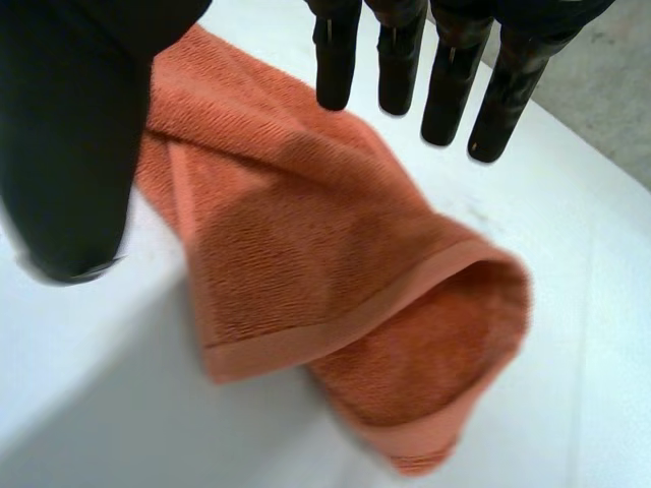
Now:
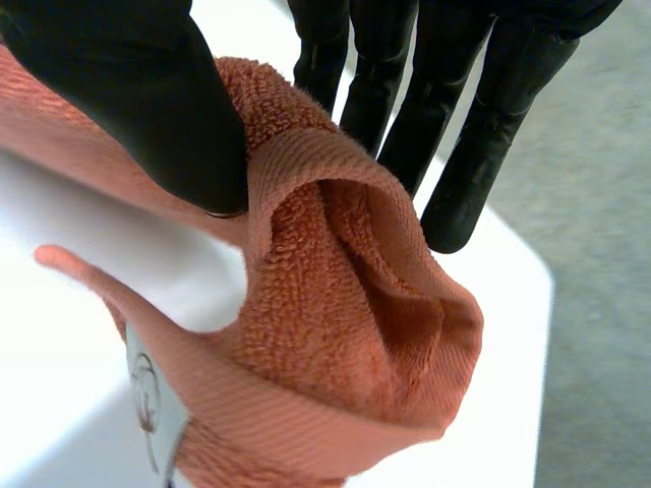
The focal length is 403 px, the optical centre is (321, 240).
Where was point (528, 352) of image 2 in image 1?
out of view
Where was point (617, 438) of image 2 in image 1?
out of view
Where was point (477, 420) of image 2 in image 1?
[642, 357]
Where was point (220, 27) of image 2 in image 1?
out of view
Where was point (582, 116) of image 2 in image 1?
out of view
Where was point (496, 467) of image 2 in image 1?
out of view
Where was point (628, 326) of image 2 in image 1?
out of view
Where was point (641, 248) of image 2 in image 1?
out of view
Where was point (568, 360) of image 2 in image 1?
out of view
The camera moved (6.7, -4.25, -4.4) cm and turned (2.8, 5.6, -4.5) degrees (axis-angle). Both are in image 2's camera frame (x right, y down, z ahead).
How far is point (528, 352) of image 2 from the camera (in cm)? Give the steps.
In image 1: out of view, so can't triangulate
Depth ~ 49.7 cm
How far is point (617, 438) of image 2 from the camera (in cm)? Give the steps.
In image 1: out of view, so can't triangulate
Depth ~ 74.2 cm
